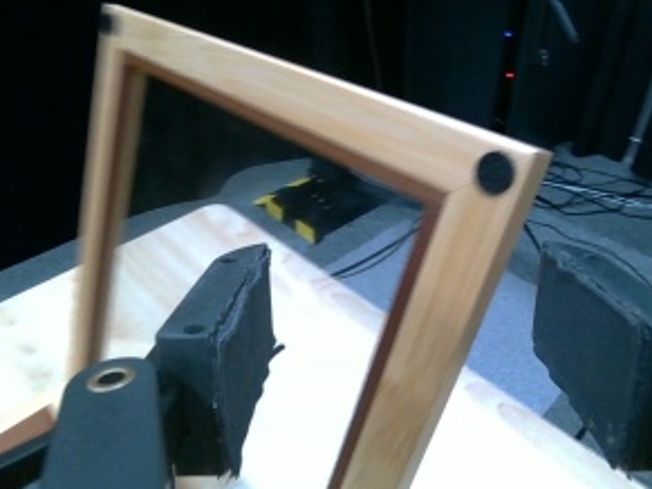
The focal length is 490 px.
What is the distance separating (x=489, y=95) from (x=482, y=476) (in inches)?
50.93

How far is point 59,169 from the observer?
1.444 metres

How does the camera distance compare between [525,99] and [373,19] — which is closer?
[373,19]

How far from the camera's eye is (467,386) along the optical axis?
14.73 inches

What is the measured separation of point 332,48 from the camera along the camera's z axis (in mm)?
1366

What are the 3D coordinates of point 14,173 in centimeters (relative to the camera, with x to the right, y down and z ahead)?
(-84.5, -19.2, 138.1)

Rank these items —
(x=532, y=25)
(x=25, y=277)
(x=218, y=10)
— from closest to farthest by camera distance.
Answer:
(x=532, y=25) → (x=218, y=10) → (x=25, y=277)

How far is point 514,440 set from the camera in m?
0.338

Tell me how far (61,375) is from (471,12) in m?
1.276

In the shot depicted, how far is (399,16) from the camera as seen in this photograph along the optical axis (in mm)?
1338

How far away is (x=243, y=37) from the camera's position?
1.418 meters

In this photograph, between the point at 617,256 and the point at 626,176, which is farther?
the point at 626,176

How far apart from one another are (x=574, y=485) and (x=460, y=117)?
4.312ft

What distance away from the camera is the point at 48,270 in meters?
1.485

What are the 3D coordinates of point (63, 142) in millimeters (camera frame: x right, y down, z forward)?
(-732, -286, 1414)

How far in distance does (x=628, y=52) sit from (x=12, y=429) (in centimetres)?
199.4

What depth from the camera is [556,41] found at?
129.1cm
